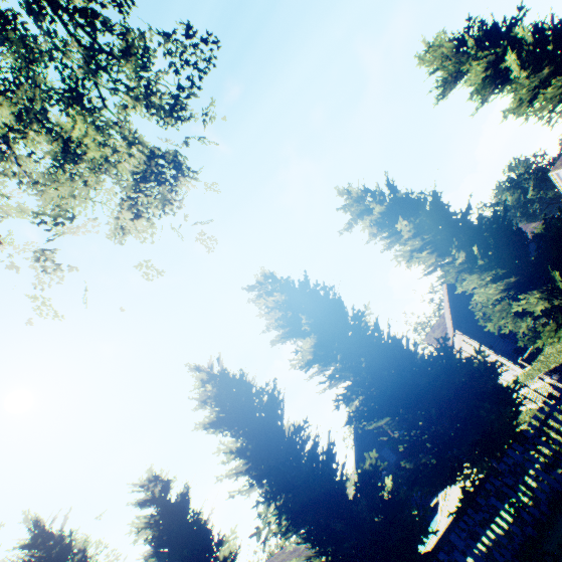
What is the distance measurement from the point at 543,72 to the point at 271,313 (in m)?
15.7

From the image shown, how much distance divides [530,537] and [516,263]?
8.28m

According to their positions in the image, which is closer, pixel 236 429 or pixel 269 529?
pixel 269 529

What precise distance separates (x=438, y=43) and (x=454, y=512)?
22.0m

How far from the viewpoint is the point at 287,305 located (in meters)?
14.0

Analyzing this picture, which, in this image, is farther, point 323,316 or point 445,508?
point 445,508

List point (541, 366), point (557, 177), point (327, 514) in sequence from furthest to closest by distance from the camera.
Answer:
point (557, 177) > point (541, 366) > point (327, 514)

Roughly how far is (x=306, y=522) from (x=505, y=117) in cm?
1955

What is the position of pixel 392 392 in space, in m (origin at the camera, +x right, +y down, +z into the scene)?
(3.73, 3.73, 10.47)

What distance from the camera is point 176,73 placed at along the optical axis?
263 inches

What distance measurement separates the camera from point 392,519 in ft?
32.3

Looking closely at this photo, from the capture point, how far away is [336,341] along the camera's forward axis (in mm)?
11826

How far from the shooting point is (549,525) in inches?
266

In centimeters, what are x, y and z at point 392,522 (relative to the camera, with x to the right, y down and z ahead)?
(356, 768, 987)

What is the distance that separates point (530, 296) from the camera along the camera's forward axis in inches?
421

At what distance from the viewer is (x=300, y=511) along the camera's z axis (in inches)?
411

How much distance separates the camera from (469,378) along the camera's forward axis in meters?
9.29

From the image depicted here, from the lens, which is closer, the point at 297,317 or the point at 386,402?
the point at 386,402

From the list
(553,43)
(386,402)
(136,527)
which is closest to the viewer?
(386,402)

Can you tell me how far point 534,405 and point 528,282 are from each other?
6850 millimetres

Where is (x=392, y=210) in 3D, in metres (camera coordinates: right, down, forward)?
(5.07, -3.14, 14.48)

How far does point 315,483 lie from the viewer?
429 inches

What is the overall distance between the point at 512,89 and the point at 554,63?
1605 mm
